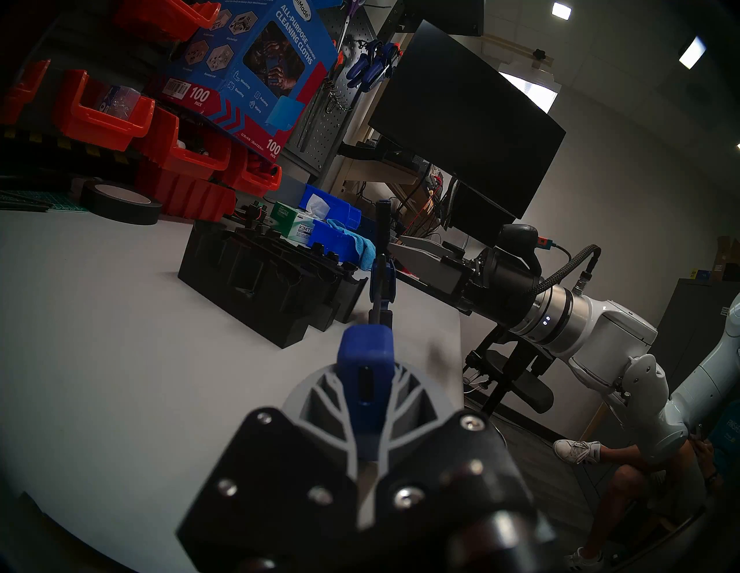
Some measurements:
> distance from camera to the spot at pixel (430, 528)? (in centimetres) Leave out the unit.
4.8
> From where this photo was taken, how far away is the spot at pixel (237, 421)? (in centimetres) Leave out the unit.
13.5
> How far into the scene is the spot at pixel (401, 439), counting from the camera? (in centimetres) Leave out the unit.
7.4
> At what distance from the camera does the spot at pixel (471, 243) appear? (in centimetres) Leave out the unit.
252.2
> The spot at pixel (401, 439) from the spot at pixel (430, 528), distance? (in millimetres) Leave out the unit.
27
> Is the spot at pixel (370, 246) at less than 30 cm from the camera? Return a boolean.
false
